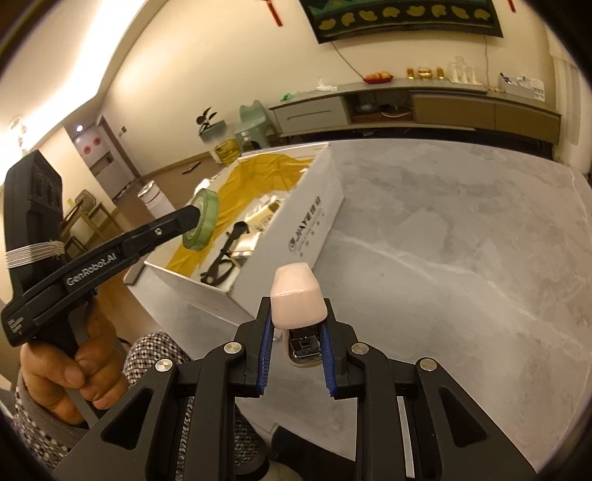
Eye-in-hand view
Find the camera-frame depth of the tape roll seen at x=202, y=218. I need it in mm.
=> 160
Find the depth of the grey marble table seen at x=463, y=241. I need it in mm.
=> 275
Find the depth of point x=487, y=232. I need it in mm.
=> 262
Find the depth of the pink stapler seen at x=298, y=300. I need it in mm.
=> 97
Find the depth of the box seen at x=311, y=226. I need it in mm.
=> 323
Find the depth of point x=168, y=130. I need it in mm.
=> 2857
